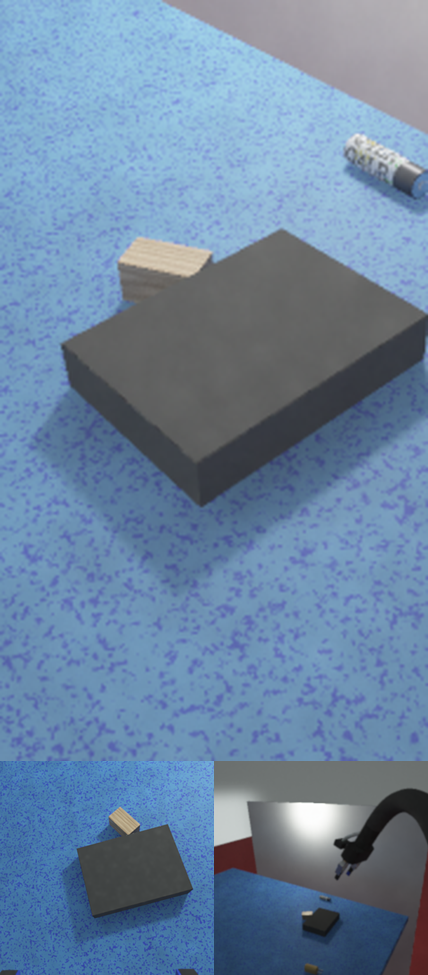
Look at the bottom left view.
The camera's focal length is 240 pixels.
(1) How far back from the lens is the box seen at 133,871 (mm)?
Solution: 389 millimeters
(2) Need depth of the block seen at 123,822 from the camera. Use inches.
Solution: 16.6 inches
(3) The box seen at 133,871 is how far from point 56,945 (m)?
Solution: 0.172 meters
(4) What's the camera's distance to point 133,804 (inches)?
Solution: 18.3 inches
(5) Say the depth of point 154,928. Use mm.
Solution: 391 millimeters
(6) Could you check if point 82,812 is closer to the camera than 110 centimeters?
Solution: Yes
